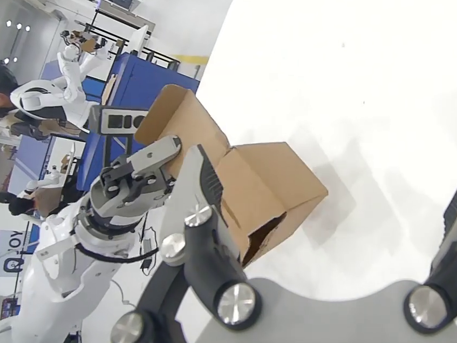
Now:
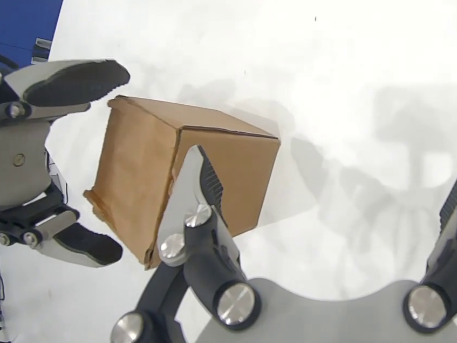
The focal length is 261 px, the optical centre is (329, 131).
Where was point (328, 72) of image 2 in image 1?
[372, 134]
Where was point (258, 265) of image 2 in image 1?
[330, 267]
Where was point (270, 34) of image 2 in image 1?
[336, 114]
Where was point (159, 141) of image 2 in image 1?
[280, 172]
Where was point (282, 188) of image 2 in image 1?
[346, 210]
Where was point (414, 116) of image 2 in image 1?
[424, 156]
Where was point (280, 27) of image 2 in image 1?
[342, 110]
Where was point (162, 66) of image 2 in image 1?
[266, 138]
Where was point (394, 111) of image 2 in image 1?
[412, 154]
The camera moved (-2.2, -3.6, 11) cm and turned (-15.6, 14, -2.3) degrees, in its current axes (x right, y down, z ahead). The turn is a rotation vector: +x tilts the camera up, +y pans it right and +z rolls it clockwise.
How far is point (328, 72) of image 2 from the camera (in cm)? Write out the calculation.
Same point in image 1: (372, 134)
Lens distortion: small
Without the rotation = (372, 134) rotated by (15.6, -14, 2.3) degrees = (309, 62)
Shift in x = 309 − 328 = -19 px
Pixels from centre = 309 − 329 = -20 px
Depth = (focal length × move right − pixels from centre × move ahead) / shift = (261 × (-2.2) − (-20) × 11) / (-19) = (-574.2 − (-220)) / (-19) = -354.2 / (-19) = 18.6 cm
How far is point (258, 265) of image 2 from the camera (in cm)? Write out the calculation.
Same point in image 1: (330, 267)
Lens distortion: small
Without the rotation = (330, 267) rotated by (15.6, -14, 2.3) degrees = (264, 187)
Shift in y = 187 − 265 = -78 px
Pixels from centre = 187 − 131 = 56 px
Depth = (focal length × move down − pixels from centre × move ahead) / shift = (261 × (-3.6) − 56 × 11) / (-78) = (-939.6 − 616) / (-78) = -1555.6 / (-78) = 19.9 cm
